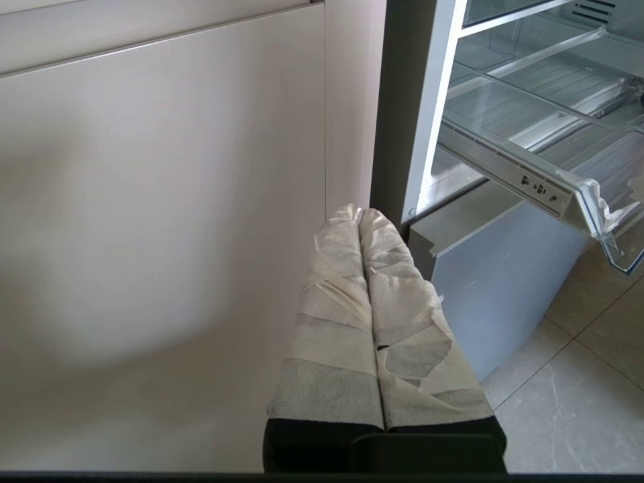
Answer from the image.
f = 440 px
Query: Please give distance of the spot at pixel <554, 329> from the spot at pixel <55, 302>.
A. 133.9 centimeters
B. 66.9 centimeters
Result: A. 133.9 centimeters
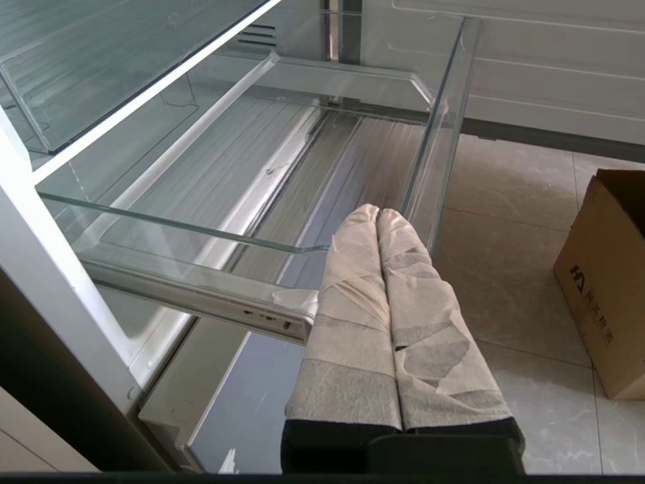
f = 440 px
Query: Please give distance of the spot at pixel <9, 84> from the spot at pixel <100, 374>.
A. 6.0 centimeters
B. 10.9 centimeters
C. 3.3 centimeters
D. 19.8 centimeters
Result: D. 19.8 centimeters
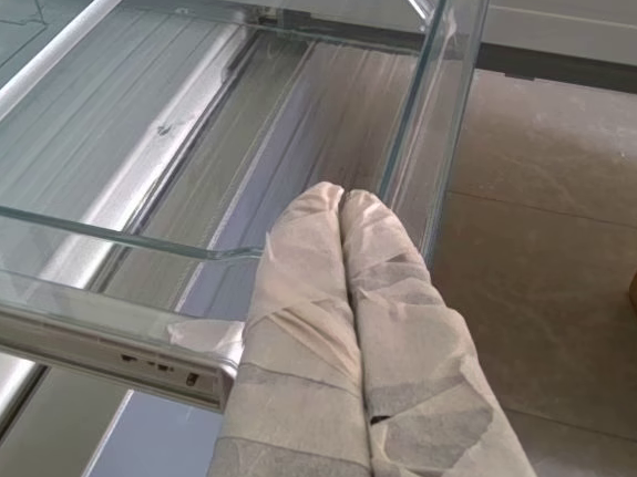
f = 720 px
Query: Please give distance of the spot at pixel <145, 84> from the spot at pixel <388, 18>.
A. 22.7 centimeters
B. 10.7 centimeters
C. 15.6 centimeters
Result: A. 22.7 centimeters
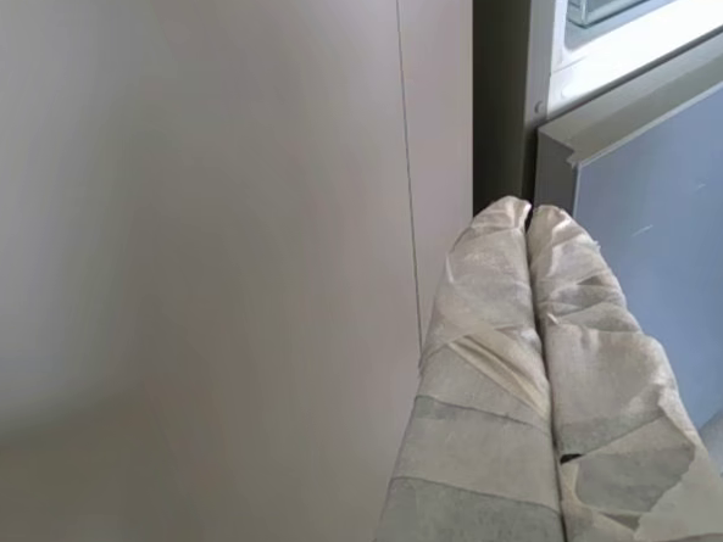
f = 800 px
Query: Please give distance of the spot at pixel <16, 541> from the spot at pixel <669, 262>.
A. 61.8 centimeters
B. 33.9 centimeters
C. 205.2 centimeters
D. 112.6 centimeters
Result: A. 61.8 centimeters
